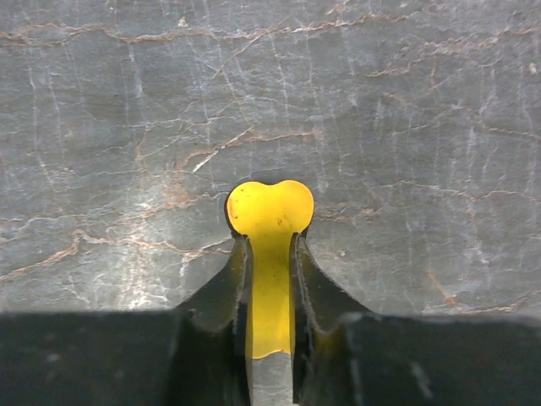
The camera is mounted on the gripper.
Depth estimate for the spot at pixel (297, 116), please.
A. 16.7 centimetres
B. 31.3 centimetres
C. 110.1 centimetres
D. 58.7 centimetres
A
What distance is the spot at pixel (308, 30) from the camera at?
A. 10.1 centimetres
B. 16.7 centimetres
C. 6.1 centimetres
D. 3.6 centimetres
B
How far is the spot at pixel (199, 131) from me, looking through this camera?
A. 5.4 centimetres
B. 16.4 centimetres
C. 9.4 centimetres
B
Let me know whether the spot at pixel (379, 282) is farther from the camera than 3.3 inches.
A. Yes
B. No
A
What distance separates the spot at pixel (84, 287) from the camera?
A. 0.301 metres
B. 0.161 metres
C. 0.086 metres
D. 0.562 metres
B
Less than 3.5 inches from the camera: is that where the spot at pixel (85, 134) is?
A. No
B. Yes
A
